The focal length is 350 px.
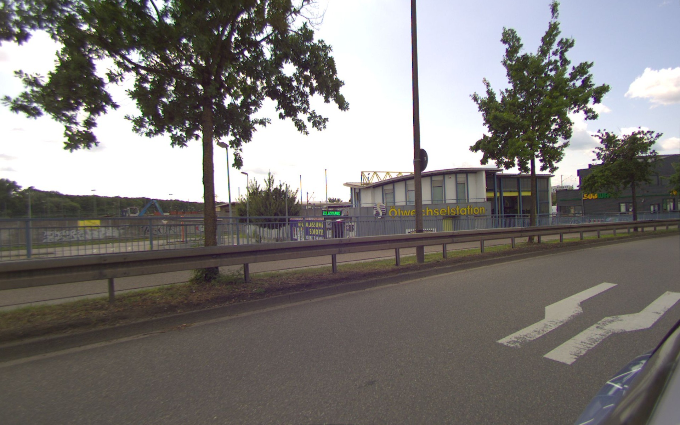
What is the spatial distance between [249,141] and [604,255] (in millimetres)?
11515

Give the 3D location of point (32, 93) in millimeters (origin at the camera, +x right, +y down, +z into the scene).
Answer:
(-4546, -1665, 5278)

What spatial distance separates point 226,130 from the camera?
7.17 metres

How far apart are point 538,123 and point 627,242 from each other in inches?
284

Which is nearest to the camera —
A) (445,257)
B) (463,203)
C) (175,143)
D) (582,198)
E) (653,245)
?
(175,143)

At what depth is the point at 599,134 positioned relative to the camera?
21.7 meters

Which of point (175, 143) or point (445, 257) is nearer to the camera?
point (175, 143)

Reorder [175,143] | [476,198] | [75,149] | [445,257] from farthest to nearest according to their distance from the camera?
1. [476,198]
2. [445,257]
3. [175,143]
4. [75,149]

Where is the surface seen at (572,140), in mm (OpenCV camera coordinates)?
(9602, -2636, 14217)

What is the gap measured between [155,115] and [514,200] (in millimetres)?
46063

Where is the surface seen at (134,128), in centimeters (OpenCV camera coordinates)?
(-383, -146, 670)

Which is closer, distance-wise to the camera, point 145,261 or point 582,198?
point 145,261

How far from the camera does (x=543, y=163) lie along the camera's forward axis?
14078mm

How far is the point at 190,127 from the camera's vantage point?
5969 millimetres

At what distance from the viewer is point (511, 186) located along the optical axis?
37.9m

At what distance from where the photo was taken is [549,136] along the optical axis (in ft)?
41.8

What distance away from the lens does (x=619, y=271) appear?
848cm

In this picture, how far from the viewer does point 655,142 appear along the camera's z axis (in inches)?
759

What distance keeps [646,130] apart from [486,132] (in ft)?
42.6

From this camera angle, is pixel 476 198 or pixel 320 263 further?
pixel 476 198

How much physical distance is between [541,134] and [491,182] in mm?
25185

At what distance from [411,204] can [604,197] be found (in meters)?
32.7

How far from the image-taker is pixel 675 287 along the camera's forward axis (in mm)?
6787
